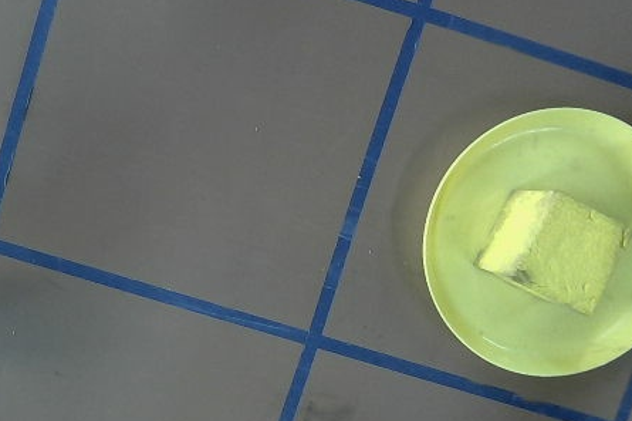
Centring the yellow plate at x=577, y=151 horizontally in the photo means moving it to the left.
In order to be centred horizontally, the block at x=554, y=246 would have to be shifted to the left.
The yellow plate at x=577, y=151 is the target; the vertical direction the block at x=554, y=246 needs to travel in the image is up.
